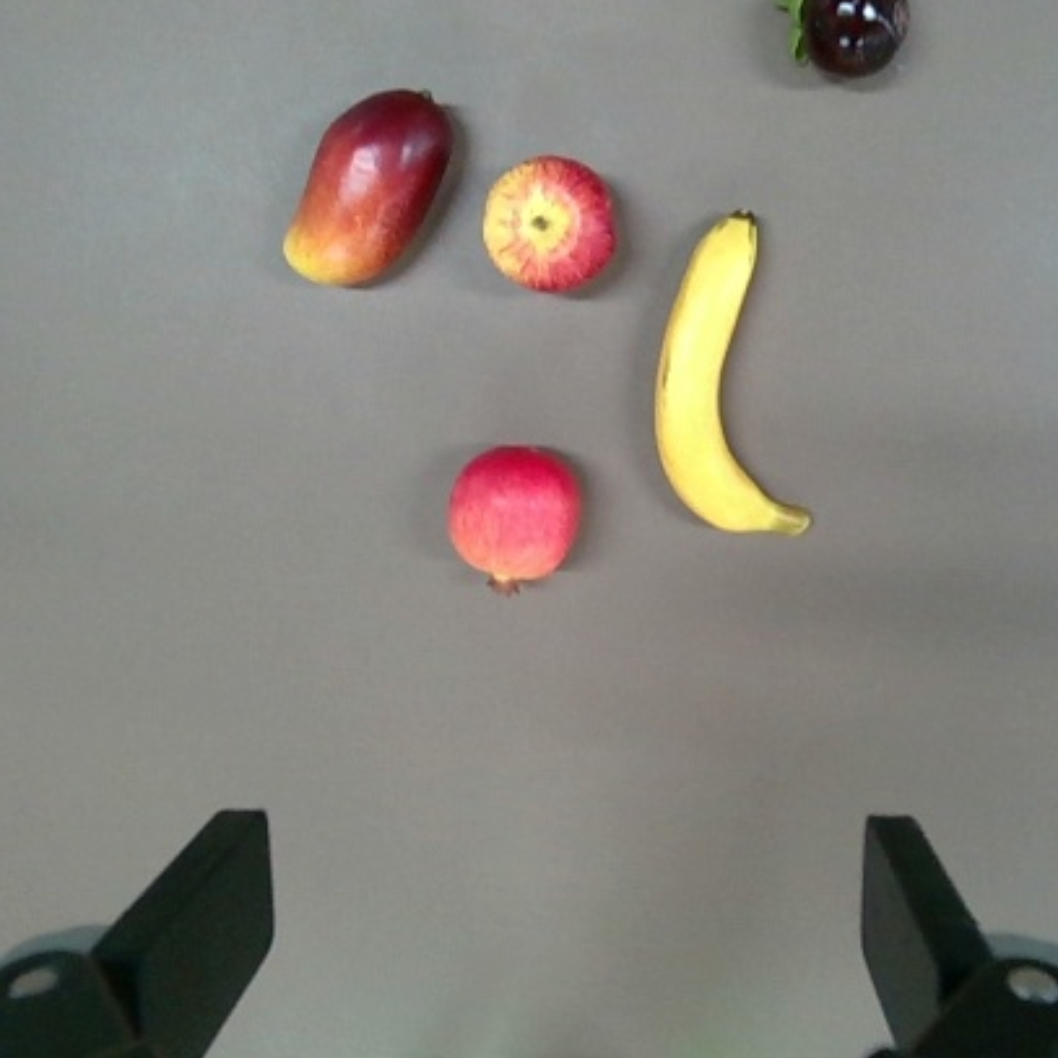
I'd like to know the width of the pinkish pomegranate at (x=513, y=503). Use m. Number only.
0.079
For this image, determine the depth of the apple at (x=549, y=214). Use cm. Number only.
53.5
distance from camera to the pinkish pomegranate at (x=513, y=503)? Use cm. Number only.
56.5
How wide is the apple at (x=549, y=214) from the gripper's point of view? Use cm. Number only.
6.8
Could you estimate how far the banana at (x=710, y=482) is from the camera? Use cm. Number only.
58.6
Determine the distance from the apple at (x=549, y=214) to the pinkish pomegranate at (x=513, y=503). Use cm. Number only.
15.8
